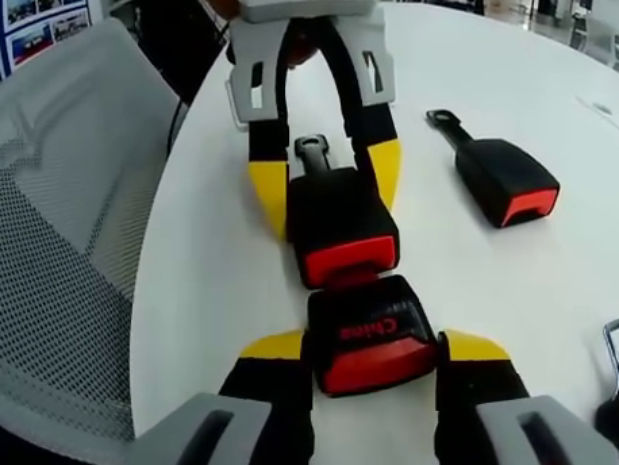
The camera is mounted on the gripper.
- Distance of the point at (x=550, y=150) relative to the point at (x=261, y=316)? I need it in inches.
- about 11.5 in
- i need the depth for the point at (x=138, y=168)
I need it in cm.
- about 27.3 cm
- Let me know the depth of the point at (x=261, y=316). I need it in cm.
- about 15.4 cm
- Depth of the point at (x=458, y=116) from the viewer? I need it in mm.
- about 256 mm
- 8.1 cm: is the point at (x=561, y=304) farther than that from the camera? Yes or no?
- yes
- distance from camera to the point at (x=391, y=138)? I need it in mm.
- about 161 mm
